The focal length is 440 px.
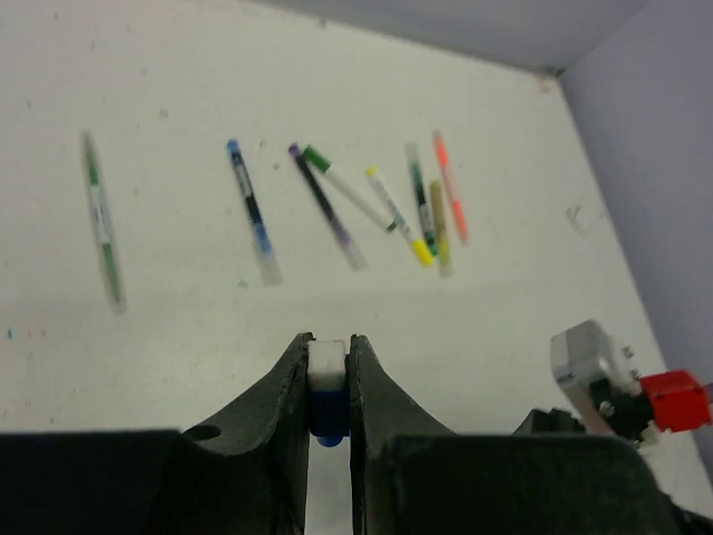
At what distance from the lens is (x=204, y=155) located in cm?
39.1

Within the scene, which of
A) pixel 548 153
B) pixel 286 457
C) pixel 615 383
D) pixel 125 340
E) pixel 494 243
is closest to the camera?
pixel 286 457

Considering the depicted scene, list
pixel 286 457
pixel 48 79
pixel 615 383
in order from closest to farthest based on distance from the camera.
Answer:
pixel 286 457 < pixel 615 383 < pixel 48 79

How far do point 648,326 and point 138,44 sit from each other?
0.727 meters

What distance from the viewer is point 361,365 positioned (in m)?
0.112

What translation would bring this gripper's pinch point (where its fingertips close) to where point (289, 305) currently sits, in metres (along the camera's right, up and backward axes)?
(-0.057, -0.006, -0.234)

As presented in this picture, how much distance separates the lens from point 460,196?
20.85 inches

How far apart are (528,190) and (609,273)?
176 mm

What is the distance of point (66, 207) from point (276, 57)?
0.266 meters

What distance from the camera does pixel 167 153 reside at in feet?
1.232

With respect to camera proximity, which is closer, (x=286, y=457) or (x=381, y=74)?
(x=286, y=457)

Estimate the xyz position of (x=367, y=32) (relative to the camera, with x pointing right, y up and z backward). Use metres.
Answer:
(0.005, 0.302, -0.548)

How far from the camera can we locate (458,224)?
20.02 inches

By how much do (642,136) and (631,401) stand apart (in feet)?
2.156

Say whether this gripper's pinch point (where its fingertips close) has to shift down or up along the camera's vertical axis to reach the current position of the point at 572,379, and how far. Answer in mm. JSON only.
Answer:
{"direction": "down", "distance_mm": 23}

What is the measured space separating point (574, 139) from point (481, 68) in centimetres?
19.7

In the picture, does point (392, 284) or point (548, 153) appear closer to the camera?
point (392, 284)

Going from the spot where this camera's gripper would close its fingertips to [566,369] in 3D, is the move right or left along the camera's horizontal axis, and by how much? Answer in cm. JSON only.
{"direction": "right", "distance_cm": 9.8}

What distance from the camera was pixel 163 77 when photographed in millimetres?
396

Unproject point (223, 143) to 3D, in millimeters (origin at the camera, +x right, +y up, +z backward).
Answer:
(-130, 119, -403)

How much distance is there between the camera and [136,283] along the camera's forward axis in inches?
13.00

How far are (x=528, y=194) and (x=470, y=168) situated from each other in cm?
10.2

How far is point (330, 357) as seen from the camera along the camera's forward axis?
0.378ft

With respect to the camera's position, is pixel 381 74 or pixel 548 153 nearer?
pixel 381 74

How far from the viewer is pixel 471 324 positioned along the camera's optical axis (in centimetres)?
47.2

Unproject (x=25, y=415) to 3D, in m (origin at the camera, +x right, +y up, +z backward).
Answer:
(-0.216, -0.092, -0.275)

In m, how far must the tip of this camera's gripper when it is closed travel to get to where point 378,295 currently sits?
0.281
